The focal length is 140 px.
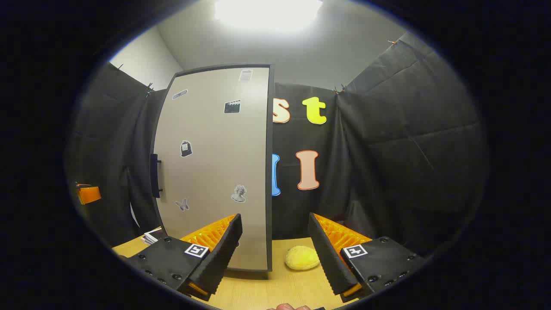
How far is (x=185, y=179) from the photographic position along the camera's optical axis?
32.6 centimetres

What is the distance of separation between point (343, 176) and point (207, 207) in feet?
2.64

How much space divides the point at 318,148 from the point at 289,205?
55.8 cm

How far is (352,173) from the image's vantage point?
762 mm

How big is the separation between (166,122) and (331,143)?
40.67 inches

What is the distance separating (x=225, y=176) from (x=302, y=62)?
4.491 ft

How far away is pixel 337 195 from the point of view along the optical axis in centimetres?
89.1

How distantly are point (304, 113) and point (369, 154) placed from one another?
26.59 inches

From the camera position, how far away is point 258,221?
0.34 m

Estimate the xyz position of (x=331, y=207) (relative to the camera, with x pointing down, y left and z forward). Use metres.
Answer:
(0.422, -0.409, 0.919)

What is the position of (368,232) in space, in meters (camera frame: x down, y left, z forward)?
(0.482, -0.523, 0.552)

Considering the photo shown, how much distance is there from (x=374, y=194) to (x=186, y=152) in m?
0.83

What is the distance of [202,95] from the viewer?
0.34m

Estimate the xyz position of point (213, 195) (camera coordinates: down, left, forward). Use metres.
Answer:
(0.114, 0.171, 0.332)

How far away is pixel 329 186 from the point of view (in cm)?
97.8

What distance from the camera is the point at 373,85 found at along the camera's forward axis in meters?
0.51

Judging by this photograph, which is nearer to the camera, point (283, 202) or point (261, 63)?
point (261, 63)

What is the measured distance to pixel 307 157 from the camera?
105.2cm

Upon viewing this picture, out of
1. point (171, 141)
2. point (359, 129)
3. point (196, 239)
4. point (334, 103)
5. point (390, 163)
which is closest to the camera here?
point (196, 239)

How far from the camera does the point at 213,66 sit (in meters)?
0.36

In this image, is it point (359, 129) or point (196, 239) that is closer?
point (196, 239)

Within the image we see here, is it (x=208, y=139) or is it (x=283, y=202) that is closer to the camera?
(x=208, y=139)

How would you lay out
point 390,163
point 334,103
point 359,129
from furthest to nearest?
point 334,103, point 359,129, point 390,163
